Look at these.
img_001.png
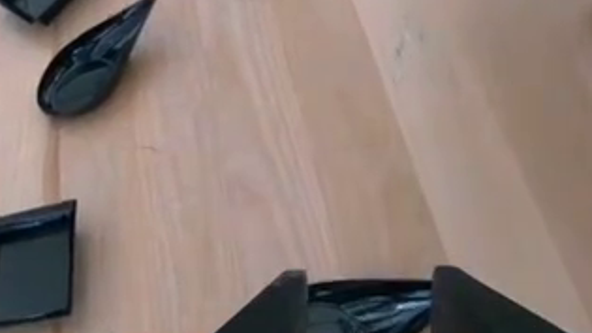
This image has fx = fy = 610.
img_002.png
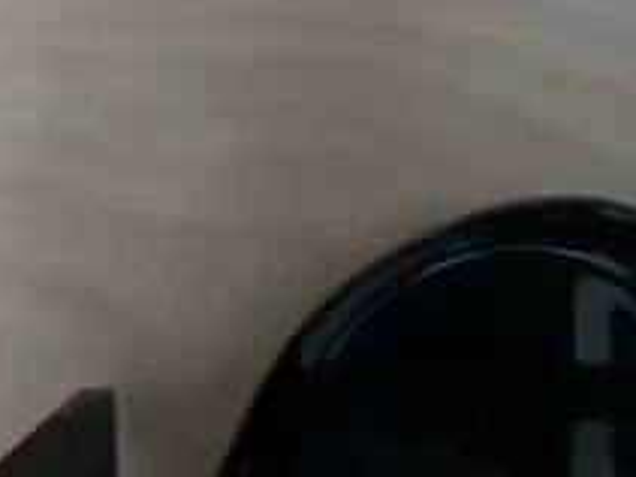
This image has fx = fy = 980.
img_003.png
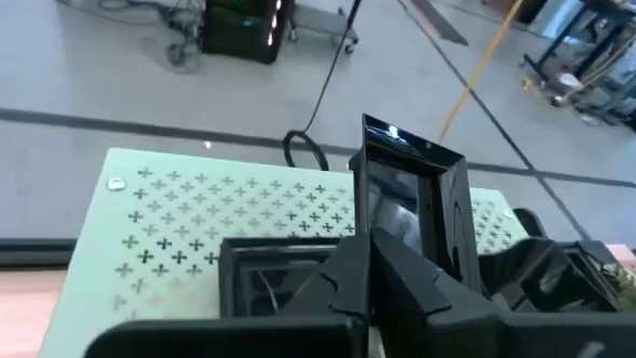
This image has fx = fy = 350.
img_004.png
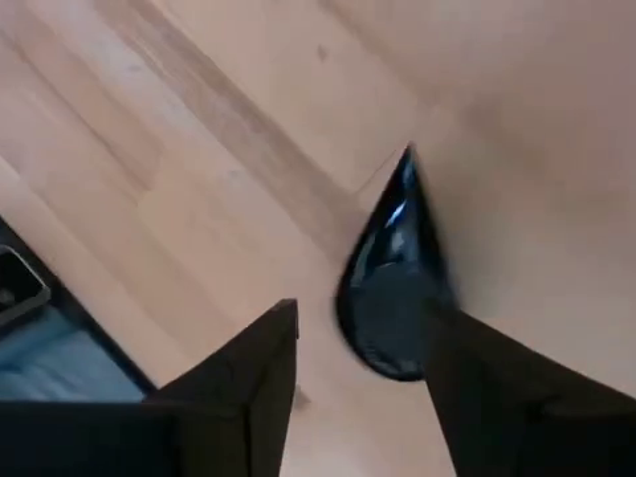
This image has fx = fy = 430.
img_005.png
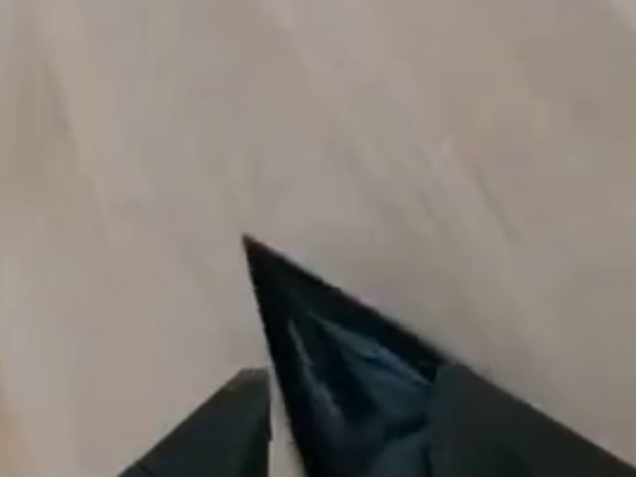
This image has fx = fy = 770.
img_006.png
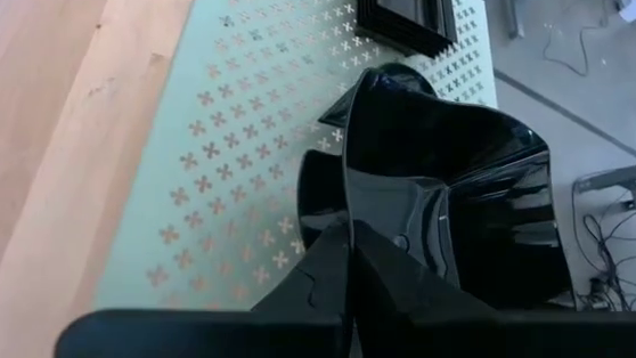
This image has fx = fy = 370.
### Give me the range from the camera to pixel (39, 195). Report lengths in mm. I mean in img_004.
262

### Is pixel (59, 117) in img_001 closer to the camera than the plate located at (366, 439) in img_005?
No

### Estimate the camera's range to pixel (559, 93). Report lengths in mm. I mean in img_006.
2519

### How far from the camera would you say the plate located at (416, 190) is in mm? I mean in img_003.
142

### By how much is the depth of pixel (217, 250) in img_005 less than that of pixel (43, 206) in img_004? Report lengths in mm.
67

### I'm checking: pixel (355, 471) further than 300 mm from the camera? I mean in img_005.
No

